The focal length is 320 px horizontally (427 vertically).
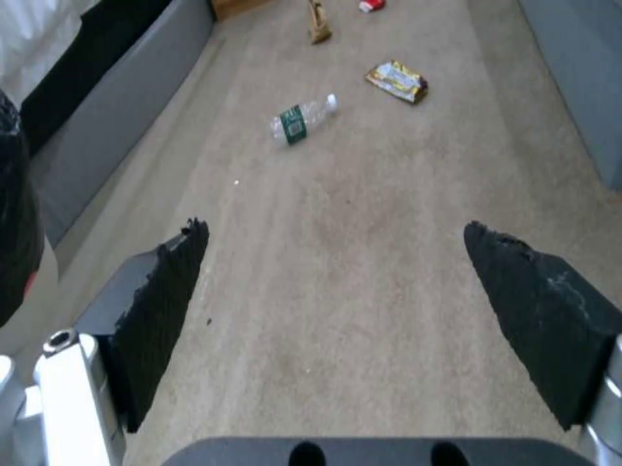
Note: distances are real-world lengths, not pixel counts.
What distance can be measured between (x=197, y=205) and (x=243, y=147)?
0.181 m

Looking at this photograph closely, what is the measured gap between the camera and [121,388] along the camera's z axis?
2.90 inches

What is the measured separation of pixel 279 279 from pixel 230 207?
0.239 metres

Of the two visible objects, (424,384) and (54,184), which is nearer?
(424,384)

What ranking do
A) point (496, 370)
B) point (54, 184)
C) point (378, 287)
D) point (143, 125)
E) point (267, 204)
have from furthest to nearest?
point (143, 125) → point (54, 184) → point (267, 204) → point (378, 287) → point (496, 370)

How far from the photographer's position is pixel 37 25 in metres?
0.805

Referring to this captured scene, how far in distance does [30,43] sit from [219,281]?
69.4 centimetres

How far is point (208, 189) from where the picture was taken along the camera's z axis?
834 mm

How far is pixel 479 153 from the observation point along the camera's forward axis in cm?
59.7

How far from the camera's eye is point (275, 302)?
570 mm

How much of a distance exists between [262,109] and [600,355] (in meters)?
0.974

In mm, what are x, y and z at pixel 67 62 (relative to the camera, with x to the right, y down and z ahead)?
(-729, -387, 932)

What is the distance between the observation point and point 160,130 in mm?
1133

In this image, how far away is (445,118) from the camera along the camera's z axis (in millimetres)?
680

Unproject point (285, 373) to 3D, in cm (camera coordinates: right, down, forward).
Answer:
(-4.1, 16.3, 49.2)

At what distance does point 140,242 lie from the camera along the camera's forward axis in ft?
2.643

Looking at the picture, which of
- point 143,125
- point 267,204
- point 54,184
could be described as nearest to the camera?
point 267,204

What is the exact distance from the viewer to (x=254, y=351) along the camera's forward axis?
53.1 centimetres

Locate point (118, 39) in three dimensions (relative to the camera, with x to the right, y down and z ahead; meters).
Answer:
(-0.675, -0.515, 1.091)

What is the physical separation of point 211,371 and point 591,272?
1.893 ft

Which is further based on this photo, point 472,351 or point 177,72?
point 177,72

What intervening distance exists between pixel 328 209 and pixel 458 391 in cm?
34.9
